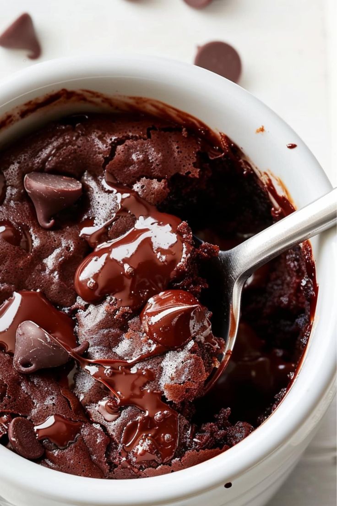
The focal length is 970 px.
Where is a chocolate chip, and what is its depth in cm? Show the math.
Position in the image: (51, 194)
Edges: (30, 198), (81, 189)
Apparent size = √((81 − 30)² + (198 − 189)²) = 52 px
True size ≈ 1.1 cm
Distance from the camera = focal length × true size ÷ apparent size = 970 × 1.1 ÷ 52 = 20.5 cm
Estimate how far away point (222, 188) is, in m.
0.23
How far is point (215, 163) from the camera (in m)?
0.22
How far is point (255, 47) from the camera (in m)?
0.27
